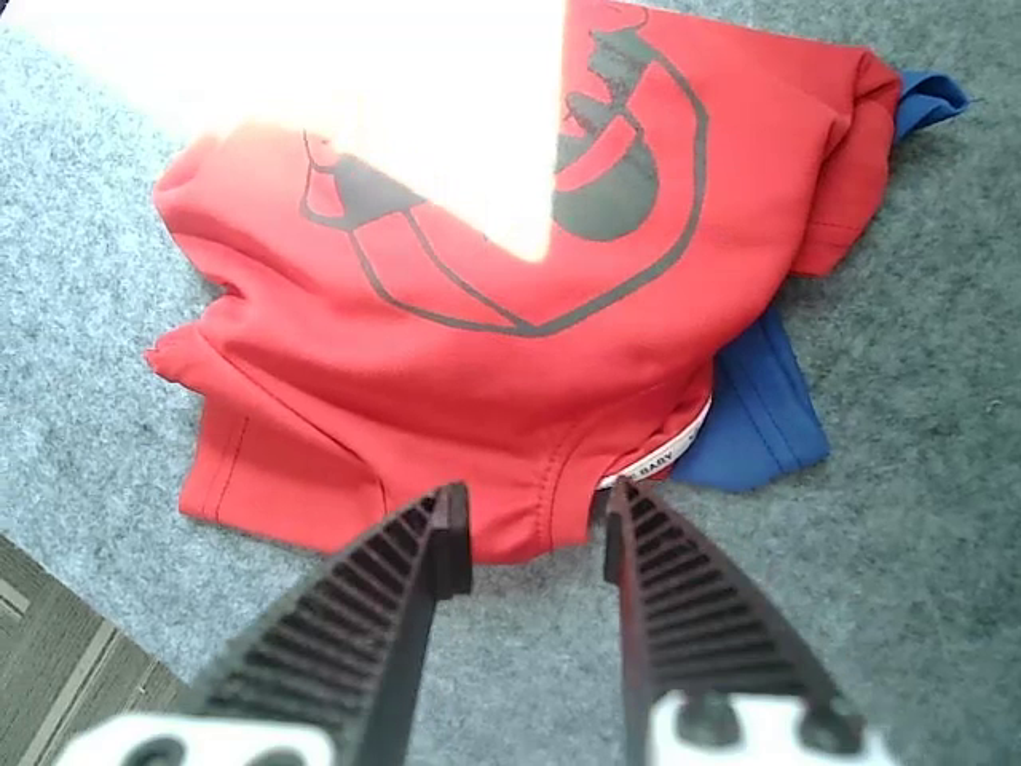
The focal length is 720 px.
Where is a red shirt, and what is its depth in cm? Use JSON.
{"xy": [480, 366], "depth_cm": 21.8}
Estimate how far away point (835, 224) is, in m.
0.233
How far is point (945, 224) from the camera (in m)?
0.249
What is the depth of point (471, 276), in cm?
21.7
